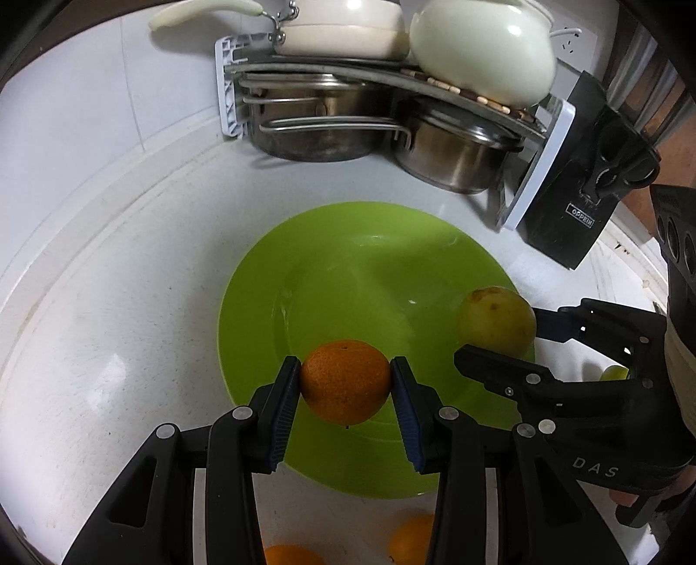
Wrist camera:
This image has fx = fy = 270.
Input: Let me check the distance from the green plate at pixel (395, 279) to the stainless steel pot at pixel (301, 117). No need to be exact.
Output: Somewhere around 19 cm.
